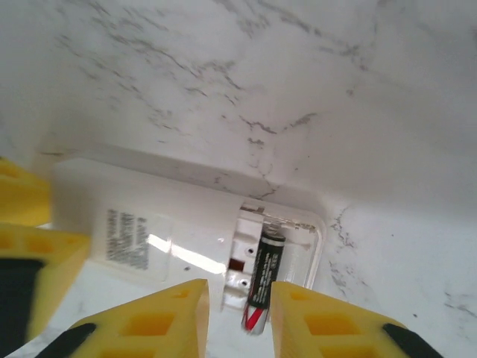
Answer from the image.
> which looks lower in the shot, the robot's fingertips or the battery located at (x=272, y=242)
the robot's fingertips
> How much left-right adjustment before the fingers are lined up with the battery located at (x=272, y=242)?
13 mm to the right
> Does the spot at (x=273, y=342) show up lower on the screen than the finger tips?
yes
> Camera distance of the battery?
119 mm
